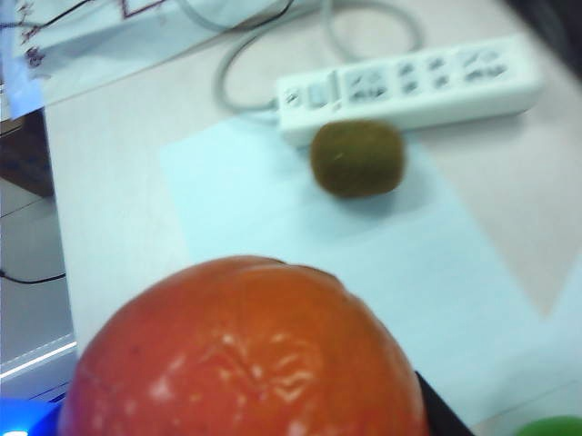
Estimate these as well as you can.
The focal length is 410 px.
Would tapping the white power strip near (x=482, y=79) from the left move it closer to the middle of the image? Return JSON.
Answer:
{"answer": "no"}
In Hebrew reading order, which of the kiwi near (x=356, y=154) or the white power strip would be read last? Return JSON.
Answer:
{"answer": "the kiwi"}
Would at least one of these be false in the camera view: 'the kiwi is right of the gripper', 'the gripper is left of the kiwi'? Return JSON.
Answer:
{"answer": "no"}
